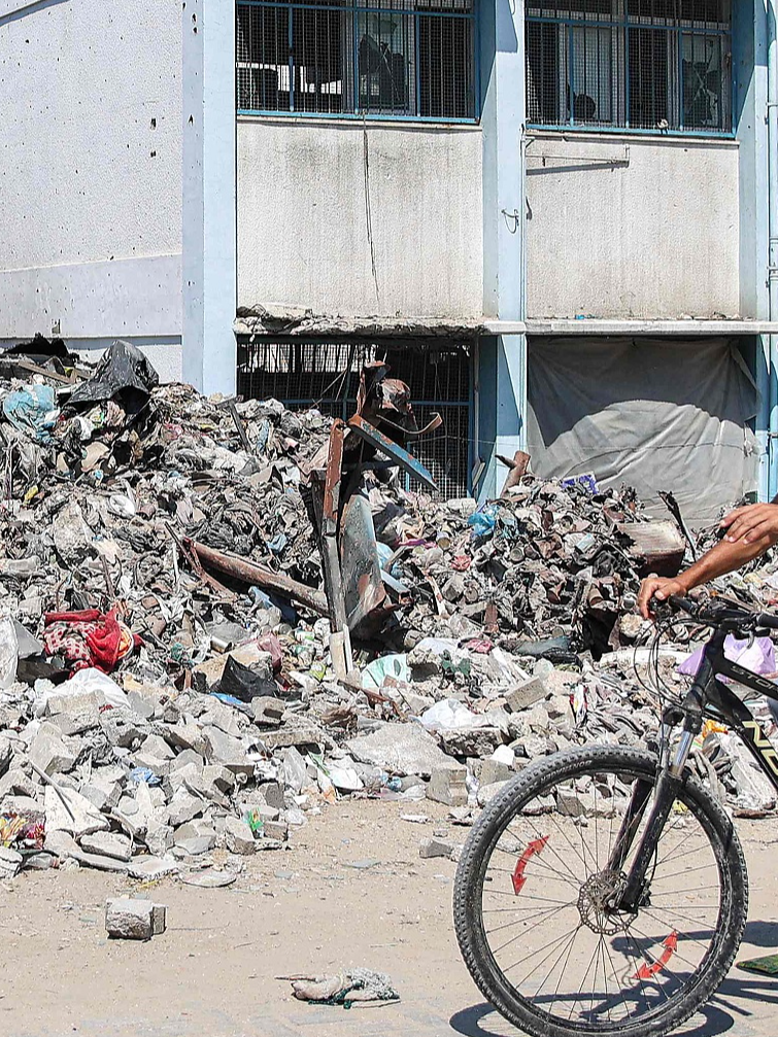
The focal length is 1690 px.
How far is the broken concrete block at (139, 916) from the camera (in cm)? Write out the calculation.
Opposite edges: (104, 919), (166, 919)
Actual size ≈ 20.3 cm
Apparent size = 166 - 104 = 62 px
Depth = focal length × actual size / apparent size = 1690 × 20.3 / 62 = 553.3 cm
